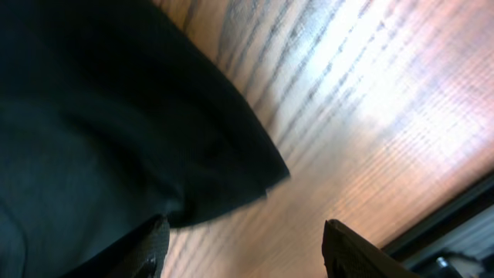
Prompt: Give me the side offset to the black garment at pixel (136, 142), measured from the fingertips. Measure in cm.
Response: left by 4.6cm

Prompt: How much more forward travel do the fingers need to be level with the black garment at pixel (136, 142), in cm?
Response: 2.2cm

Prompt: How much up-down offset separates the black garment at pixel (136, 142) from the TCP's approach line in the tool frame, in cm?
Response: up by 2.5cm

